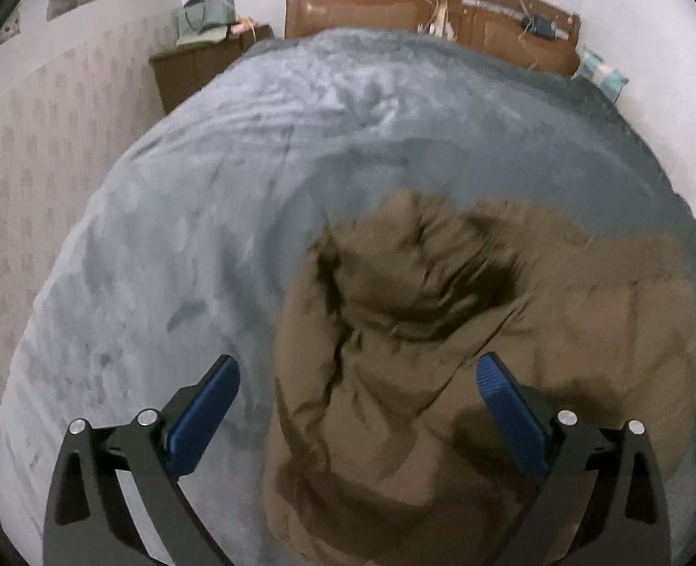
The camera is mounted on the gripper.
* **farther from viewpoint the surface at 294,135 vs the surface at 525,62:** the surface at 525,62
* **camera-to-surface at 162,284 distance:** 29.8 centimeters
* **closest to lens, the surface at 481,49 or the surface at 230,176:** the surface at 230,176
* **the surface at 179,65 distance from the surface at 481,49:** 189.7 centimeters
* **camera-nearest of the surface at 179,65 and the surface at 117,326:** the surface at 117,326
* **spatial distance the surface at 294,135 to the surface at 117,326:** 41.8 centimeters
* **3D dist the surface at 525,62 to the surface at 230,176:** 187.1 centimeters
